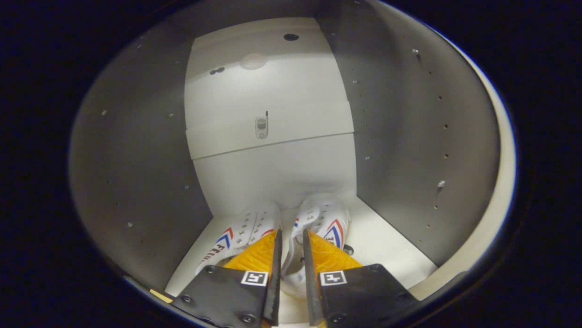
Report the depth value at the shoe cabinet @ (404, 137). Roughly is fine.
~6 inches
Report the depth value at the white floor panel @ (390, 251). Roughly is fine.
~5 inches
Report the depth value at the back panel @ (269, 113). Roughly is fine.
~10 inches
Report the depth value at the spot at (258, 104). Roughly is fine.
~10 inches
